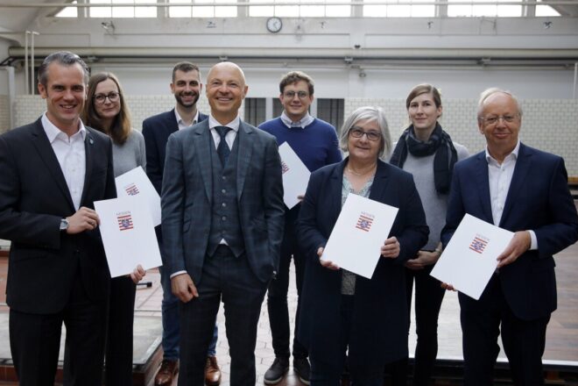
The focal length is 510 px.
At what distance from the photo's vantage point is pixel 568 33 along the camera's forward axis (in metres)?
12.3

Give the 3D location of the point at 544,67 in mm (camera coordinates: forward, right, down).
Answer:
(12122, 6101, -2984)

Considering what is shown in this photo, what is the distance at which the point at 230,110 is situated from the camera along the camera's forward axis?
2.10m

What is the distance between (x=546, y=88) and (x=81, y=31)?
463 inches

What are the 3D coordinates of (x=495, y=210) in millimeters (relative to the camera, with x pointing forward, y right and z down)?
(2148, 873, 72)

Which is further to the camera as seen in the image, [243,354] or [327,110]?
[327,110]

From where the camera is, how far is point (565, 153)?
38.0ft

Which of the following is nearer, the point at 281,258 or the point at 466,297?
the point at 466,297

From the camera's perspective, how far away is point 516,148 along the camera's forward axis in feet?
6.99

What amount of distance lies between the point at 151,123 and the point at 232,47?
10042 mm

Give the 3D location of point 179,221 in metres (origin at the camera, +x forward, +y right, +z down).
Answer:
(2.08, -0.45, 0.12)

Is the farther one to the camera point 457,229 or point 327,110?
point 327,110

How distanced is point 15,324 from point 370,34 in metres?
11.9

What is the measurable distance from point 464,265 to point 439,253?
0.35 m

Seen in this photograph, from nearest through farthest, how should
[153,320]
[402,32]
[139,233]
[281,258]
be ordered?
[139,233] → [281,258] → [153,320] → [402,32]

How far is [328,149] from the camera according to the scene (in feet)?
9.57

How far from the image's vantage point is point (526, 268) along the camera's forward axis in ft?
6.85

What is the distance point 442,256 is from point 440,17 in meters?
11.6

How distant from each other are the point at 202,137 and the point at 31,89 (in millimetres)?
12539

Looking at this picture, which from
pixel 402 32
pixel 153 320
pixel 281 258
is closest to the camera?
pixel 281 258

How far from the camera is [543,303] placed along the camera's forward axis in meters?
2.07

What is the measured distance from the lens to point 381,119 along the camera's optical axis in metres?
2.13

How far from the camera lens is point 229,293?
2.11m
